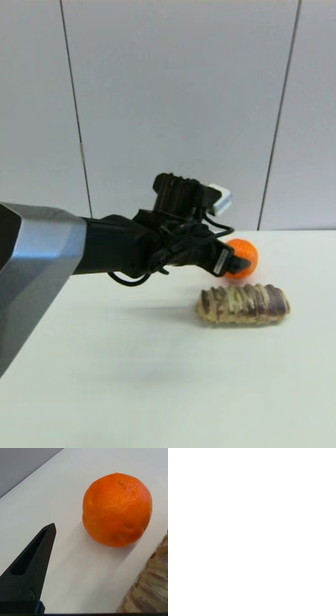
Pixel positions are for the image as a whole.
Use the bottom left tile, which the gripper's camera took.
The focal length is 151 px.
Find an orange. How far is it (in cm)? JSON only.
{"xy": [117, 509], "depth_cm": 13.2}
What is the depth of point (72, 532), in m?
0.200
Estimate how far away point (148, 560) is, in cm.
18.7
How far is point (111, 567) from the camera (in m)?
0.185
